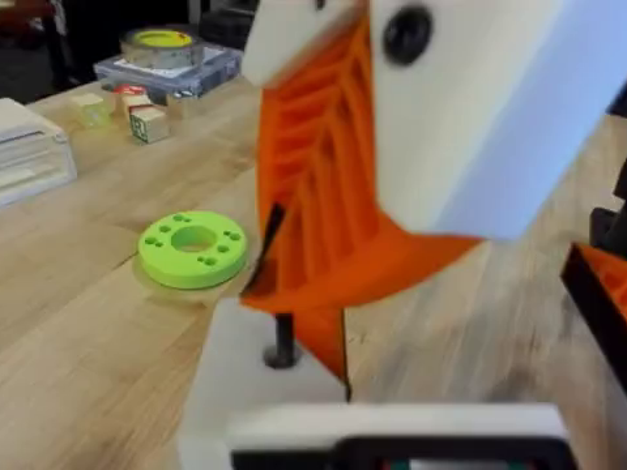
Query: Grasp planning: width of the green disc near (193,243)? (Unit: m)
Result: 0.086
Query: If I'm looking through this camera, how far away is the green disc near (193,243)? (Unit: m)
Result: 0.426
